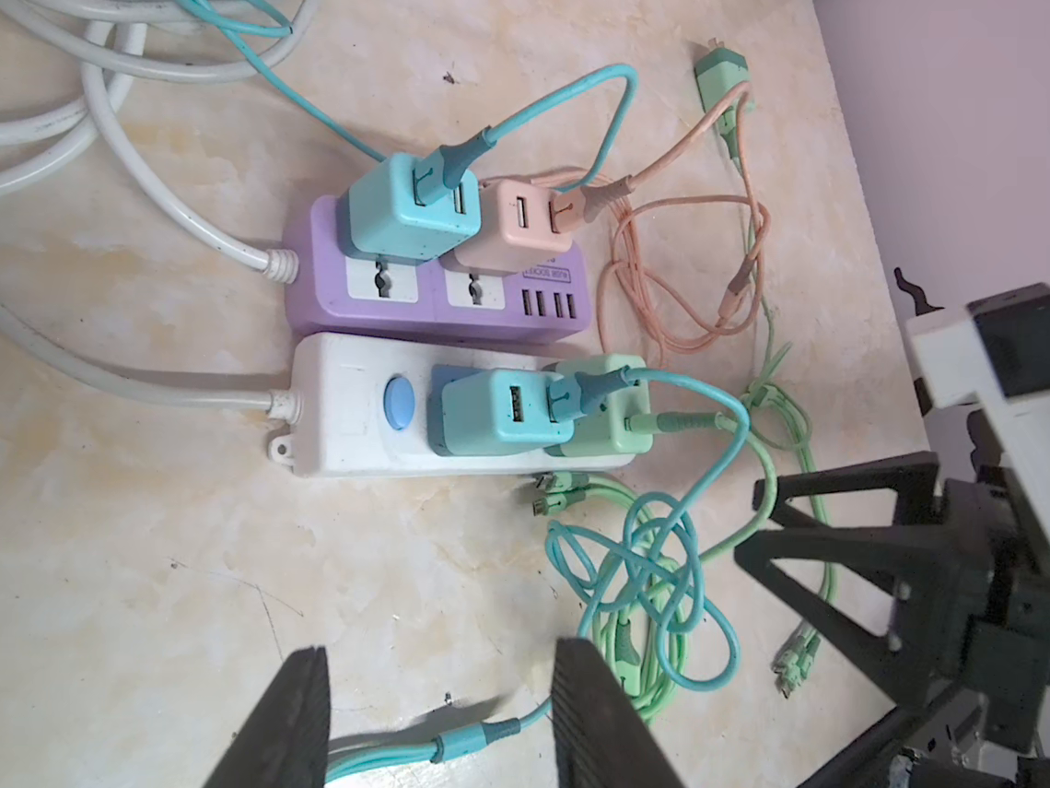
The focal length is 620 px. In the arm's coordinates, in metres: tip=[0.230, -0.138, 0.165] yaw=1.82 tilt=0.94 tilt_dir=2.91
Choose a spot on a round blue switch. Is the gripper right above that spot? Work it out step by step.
Round blue switch: at (400, 395)
Where the gripper would land: (190, 613)
Error right in the picture ≈ 0.065 m
Error up in the picture ≈ 0.075 m
Picture right, in the arm's axes = (cos(yaw), sin(yaw)) = (cos(1.82), sin(1.82)) = (-0.247, 0.969)
Picture up, in the arm's axes = (-sin(yaw), cos(yaw)) = (-0.969, -0.247)
Move = error right × picture right + error up × picture up = 0.065 × (-0.247, 0.969) + 0.075 × (-0.969, -0.247) = (-0.089, 0.044) m
Goal = tip + move = (0.230, -0.138) + (-0.089, 0.044) = (0.141, -0.094) m
Length of the move = √((-0.089)² + 0.044²) = 0.099 m
Lined up (within 0.02 m)? 0.099 ≥ 0.02, so no
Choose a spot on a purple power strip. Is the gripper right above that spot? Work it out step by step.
Purple power strip: at (344, 296)
Where the gripper would land: (190, 613)
Error right in the picture ≈ 0.038 m
Error up in the picture ≈ 0.110 m
Picture right, in the arm's axes = (cos(yaw), sin(yaw)) = (cos(1.82), sin(1.82)) = (-0.247, 0.969)
Picture up, in the arm's axes = (-sin(yaw), cos(yaw)) = (-0.969, -0.247)
Move = error right × picture right + error up × picture up = 0.038 × (-0.247, 0.969) + 0.110 × (-0.969, -0.247) = (-0.116, 0.010) m
Goal = tip + move = (0.230, -0.138) + (-0.116, 0.010) = (0.114, -0.128) m
Length of the move = √((-0.116)² + 0.010²) = 0.116 m
Lined up (within 0.02 m)? 0.116 ≥ 0.02, so no
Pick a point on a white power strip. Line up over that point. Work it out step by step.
White power strip: at (344, 441)
Where the gripper would land: (190, 613)
Error right in the picture ≈ 0.042 m
Error up in the picture ≈ 0.056 m
Picture right, in the arm's axes = (cos(yaw), sin(yaw)) = (cos(1.82), sin(1.82)) = (-0.247, 0.969)
Picture up, in the arm's axes = (-sin(yaw), cos(yaw)) = (-0.969, -0.247)
Move = error right × picture right + error up × picture up = 0.042 × (-0.247, 0.969) + 0.056 × (-0.969, -0.247) = (-0.065, 0.027) m
Goal = tip + move = (0.230, -0.138) + (-0.065, 0.027) = (0.165, -0.111) m
Length of the move = √((-0.065)² + 0.027²) = 0.070 m
Already lined up (within 0.02 m)? 0.070 ≥ 0.02, so no
